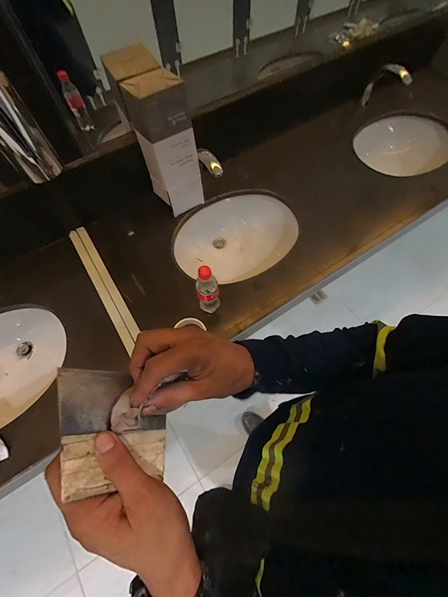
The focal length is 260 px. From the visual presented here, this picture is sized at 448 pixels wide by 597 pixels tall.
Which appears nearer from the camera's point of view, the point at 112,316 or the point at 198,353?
the point at 198,353

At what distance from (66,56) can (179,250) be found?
3.153 feet

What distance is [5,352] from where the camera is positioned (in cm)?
87.4

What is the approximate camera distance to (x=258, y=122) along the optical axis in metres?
0.958

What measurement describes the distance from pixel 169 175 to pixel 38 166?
0.315m

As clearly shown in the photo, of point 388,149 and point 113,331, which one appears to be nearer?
point 113,331

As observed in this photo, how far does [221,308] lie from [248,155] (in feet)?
2.692

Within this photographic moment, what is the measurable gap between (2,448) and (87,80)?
149.5 cm

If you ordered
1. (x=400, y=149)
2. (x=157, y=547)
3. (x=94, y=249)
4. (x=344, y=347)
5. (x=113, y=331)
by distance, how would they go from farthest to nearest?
(x=400, y=149), (x=94, y=249), (x=113, y=331), (x=344, y=347), (x=157, y=547)

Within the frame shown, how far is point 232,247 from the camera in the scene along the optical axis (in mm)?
1069

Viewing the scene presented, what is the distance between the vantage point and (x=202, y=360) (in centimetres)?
25.1

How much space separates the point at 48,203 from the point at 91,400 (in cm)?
81.9

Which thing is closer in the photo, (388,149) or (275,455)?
(275,455)

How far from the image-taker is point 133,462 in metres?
0.215

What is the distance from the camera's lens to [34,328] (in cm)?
92.7

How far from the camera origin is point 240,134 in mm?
1056

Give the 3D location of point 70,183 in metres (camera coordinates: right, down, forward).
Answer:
(-0.491, -0.368, 0.840)

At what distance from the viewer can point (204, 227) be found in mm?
1054

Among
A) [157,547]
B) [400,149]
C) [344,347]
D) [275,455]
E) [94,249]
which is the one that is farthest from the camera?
[400,149]

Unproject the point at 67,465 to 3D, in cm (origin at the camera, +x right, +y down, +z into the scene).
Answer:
(-11.9, 12.7, 19.9)

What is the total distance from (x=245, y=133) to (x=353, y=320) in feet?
4.302

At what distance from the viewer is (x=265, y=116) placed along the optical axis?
92.3 cm

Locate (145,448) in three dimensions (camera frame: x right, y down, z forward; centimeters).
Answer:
(-7.2, 13.9, 24.3)
